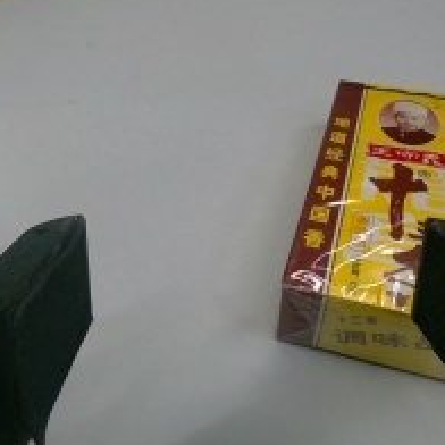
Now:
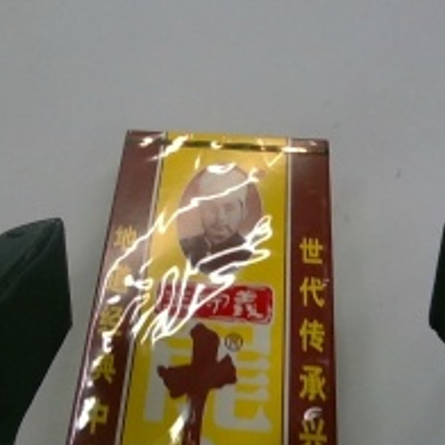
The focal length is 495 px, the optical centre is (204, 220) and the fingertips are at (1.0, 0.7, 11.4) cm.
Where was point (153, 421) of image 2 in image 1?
[367, 199]
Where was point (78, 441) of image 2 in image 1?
[313, 201]
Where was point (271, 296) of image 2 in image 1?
out of view
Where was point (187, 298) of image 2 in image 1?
[388, 152]
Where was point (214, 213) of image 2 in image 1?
[405, 119]
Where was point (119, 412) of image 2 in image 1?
[342, 192]
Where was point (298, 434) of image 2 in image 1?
out of view
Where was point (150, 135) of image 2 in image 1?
[356, 83]
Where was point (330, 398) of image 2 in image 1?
out of view
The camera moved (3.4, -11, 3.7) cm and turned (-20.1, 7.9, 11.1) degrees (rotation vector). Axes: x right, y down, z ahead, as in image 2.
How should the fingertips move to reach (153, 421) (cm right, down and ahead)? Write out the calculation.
In image 1: (367, 199)
Lens distortion: small
Without the rotation = (367, 199) rotated by (20.1, -7.9, -11.1) degrees = (280, -8)
Parallax in y = -8 - 421 = -429 px
Pixels from centre = -8 - 220 = -228 px
Depth = (focal length × move down - pixels from centre × move ahead) / parallax = (495 × (-11) - (-228) × 3.7) / (-429) = (-5445 - (-843.6)) / (-429) = -4601.4 / (-429) = 10.7 cm
Right of the camera = (x - centre x) × depth / focal length = (153 - 204) × 10.7 / 495 = -1.1 cm
Down from the camera = (y - centre y) × depth / focal length = (421 - 220) × 10.7 / 495 = 4.3 cm
From the fingertips = (right, down, depth) - fingertips = (-1.1, 4.3, 10.7) - (1.0, 0.7, 11.4) = (-2.1, 3.6, -0.7) cm
Would closing now pinch that exact spot? no
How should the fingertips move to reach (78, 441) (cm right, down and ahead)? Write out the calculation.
In image 1: (313, 201)
Lens distortion: small
Without the rotation = (313, 201) rotated by (20.1, -7.9, -11.1) degrees = (225, 4)
Parallax in y = 4 - 441 = -437 px
Pixels from centre = 4 - 220 = -216 px
Depth = (focal length × move down - pixels from centre × move ahead) / parallax = (495 × (-11) - (-216) × 3.7) / (-437) = (-5445 - (-799.2)) / (-437) = -4645.8 / (-437) = 10.6 cm
Right of the camera = (x - centre x) × depth / focal length = (78 - 204) × 10.6 / 495 = -2.7 cm
Down from the camera = (y - centre y) × depth / focal length = (441 - 220) × 10.6 / 495 = 4.7 cm
From the fingertips = (right, down, depth) - fingertips = (-2.7, 4.7, 10.6) - (1.0, 0.7, 11.4) = (-3.7, 4.0, -0.8) cm
Would closing now pinch that exact spot? no
